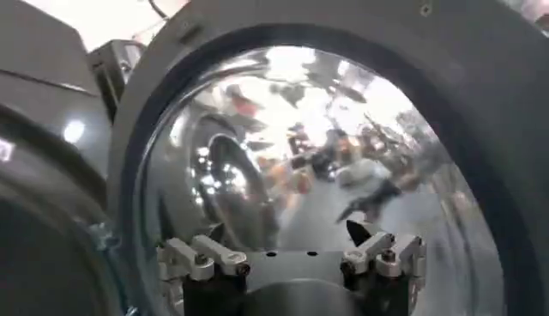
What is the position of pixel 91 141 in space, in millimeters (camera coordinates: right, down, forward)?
(-291, -32, 445)

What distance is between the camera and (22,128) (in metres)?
0.361

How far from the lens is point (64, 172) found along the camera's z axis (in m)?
0.387

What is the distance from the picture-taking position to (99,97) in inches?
19.95

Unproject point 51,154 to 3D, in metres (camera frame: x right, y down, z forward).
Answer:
(-0.302, -0.010, 0.380)

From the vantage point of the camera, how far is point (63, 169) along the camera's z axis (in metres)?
0.387

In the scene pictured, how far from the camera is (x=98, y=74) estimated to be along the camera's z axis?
2.017 feet

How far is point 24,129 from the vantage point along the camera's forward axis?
361 millimetres

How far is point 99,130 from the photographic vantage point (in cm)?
47.3

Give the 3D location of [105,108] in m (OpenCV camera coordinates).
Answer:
(-0.311, -0.097, 0.514)

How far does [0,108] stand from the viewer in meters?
0.344

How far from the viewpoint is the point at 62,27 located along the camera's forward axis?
487mm
